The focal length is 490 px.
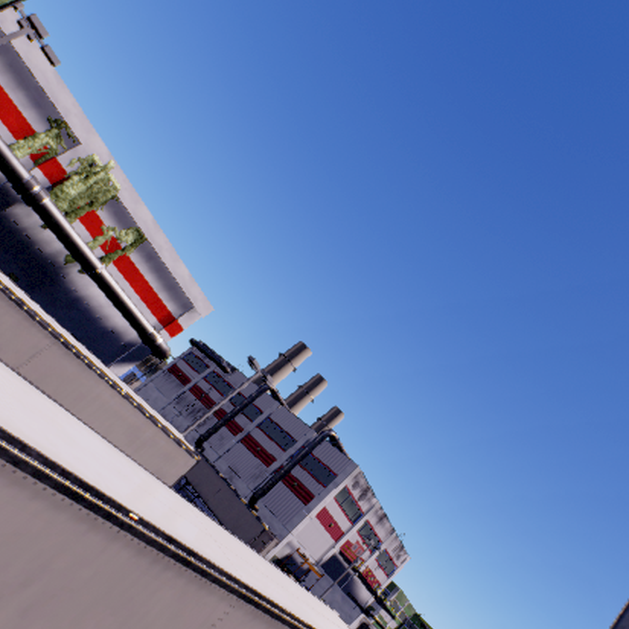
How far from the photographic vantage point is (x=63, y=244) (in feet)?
93.7

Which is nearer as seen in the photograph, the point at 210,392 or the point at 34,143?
the point at 34,143

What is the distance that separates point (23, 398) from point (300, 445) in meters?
53.1

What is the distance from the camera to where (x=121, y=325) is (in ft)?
107

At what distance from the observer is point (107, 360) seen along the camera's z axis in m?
32.7

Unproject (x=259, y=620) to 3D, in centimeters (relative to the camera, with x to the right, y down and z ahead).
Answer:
(-92, 521, 780)

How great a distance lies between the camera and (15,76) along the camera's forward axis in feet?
87.9

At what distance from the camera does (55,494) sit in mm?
5287

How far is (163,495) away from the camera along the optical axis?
8.21 m

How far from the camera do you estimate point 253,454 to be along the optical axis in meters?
59.5

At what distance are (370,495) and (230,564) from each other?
51435 millimetres

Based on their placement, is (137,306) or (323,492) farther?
(323,492)

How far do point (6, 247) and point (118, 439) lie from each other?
15011 mm

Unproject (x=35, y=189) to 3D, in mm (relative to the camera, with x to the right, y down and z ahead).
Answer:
(-13337, -5736, 27015)

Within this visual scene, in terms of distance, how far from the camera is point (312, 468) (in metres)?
54.5

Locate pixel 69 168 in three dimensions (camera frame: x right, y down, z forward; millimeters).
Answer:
(-12472, -7235, 28716)

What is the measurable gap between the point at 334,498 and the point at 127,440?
123ft

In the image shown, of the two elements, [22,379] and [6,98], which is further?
[6,98]

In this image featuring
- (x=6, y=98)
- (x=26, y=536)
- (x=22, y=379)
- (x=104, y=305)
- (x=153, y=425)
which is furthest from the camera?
(x=104, y=305)

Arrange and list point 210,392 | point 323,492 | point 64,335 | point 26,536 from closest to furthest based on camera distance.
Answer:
point 26,536, point 64,335, point 323,492, point 210,392

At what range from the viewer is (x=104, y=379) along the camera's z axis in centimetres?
1778

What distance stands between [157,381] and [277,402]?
950 inches

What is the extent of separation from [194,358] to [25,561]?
77.1m
